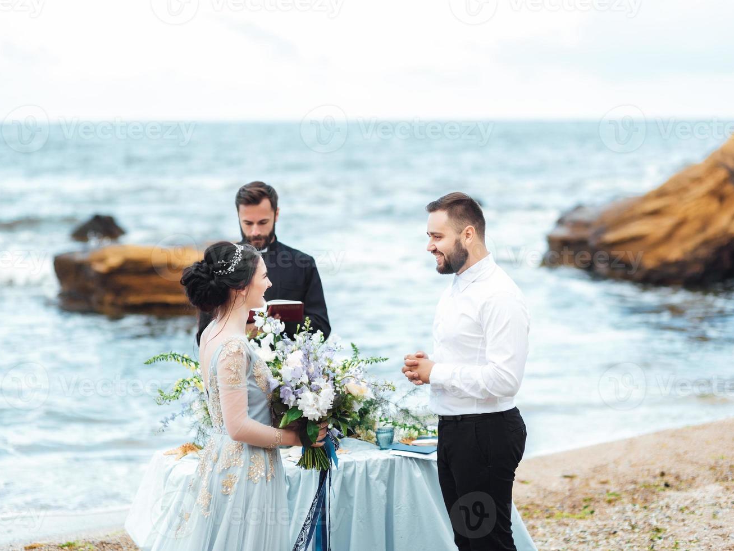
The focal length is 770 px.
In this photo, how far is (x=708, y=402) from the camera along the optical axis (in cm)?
977

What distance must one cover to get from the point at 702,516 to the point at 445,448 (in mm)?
2894

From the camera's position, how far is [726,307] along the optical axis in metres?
15.9

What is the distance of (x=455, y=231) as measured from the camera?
368 centimetres

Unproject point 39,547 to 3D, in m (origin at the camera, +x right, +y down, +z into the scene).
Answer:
(-2.37, 1.97, 5.58)

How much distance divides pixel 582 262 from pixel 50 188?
26576 millimetres

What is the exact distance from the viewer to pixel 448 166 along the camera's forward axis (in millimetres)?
51879

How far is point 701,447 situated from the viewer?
7.52m

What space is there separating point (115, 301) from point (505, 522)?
1288 centimetres

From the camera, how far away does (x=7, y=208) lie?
30382 mm

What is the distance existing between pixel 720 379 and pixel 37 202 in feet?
94.1

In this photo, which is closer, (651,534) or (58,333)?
(651,534)

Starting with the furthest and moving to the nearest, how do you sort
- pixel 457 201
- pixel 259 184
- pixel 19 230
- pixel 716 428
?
pixel 19 230 → pixel 716 428 → pixel 259 184 → pixel 457 201

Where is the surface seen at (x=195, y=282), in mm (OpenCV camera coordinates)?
(-780, 32, 3515)

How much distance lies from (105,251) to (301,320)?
1189cm

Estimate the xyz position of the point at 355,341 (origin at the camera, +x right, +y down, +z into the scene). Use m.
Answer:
(-0.20, 1.15, 13.58)

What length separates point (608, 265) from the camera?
19.2 m

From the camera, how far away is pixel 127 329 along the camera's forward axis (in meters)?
14.3

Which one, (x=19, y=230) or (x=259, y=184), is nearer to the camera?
(x=259, y=184)

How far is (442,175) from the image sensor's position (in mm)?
46623

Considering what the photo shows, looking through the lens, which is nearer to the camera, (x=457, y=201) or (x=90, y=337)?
(x=457, y=201)

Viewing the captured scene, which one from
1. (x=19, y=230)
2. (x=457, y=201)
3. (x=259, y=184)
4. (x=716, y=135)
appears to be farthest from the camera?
(x=716, y=135)

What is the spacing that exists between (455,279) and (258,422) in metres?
1.17
